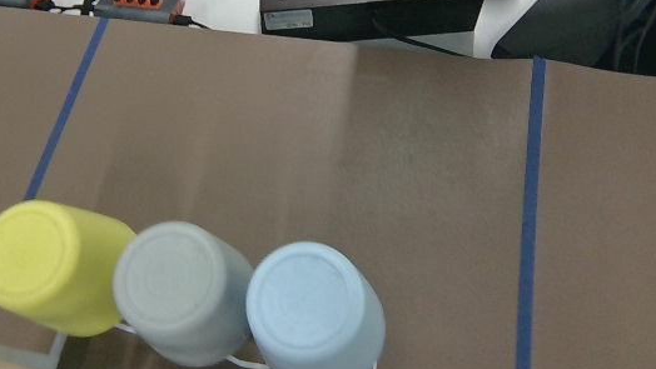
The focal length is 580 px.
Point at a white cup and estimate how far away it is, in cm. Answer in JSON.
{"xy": [180, 280], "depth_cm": 28.5}
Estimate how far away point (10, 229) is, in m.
0.306
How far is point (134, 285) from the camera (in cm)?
28.5
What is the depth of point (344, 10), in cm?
59.0
